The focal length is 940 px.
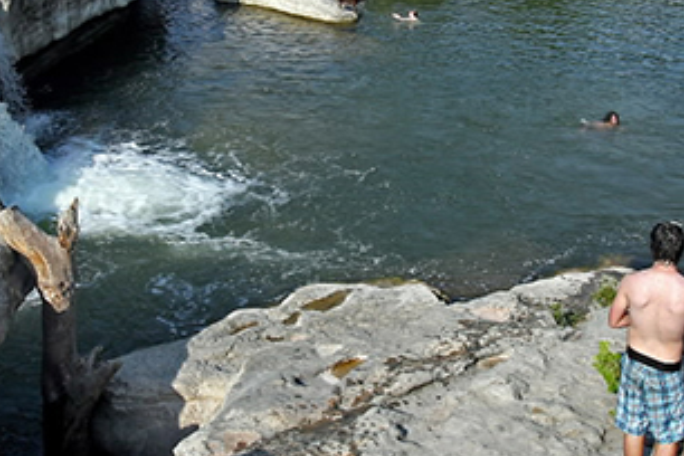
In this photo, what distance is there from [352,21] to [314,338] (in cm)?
1792

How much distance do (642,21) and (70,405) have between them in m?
22.5

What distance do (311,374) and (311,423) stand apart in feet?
2.52

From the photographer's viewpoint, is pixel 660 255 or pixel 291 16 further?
pixel 291 16

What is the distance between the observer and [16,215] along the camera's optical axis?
7839 mm

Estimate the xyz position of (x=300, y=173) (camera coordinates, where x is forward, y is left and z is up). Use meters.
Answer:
(15.50, 0.69, 0.92)

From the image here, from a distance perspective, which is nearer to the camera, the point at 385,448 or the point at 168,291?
the point at 385,448

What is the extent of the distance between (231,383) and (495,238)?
600 centimetres

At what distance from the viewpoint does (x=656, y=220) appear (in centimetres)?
1413

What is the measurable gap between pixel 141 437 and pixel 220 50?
15997 mm

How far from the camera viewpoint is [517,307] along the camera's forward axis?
31.4 feet

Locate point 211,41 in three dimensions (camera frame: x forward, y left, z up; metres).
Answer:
(24.09, 3.41, 4.87)

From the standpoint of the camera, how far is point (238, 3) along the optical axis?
92.0ft

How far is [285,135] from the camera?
17299 mm

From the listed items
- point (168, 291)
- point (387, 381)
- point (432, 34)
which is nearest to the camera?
point (387, 381)

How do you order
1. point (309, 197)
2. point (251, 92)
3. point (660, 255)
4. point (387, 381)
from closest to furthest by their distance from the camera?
point (660, 255) < point (387, 381) < point (309, 197) < point (251, 92)

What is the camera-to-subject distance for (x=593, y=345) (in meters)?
8.58

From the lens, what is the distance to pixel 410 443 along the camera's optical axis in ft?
23.3

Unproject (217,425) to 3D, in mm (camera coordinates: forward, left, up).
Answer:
(7592, 986, -1559)

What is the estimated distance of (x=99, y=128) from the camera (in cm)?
1785

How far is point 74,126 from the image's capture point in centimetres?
1791

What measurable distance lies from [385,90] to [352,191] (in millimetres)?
5621

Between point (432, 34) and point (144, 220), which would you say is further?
point (432, 34)
